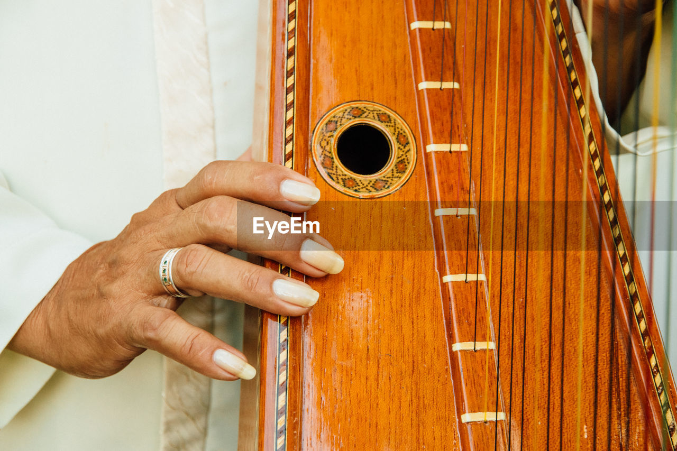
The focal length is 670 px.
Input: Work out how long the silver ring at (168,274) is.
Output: 2.1 centimeters
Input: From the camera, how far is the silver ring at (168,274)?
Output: 30.0 centimeters
